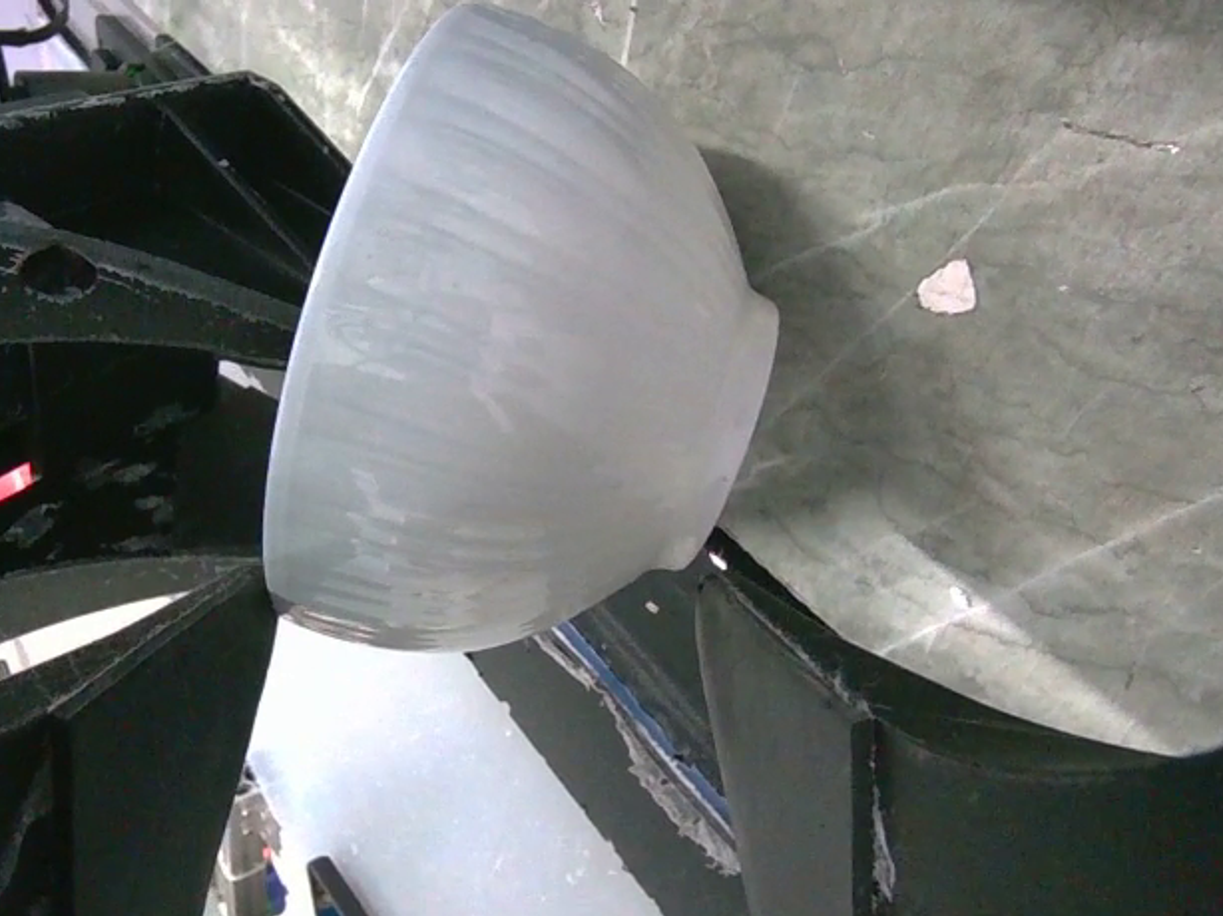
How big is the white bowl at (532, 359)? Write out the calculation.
True size ~ 9.2 cm
Edge pixels: (443, 647), (620, 68)
Size in pixels = sqrt((620 - 443)**2 + (647 - 68)**2) = 605 px
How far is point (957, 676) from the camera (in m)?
0.159
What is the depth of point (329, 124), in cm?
31.1
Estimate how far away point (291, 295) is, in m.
0.143
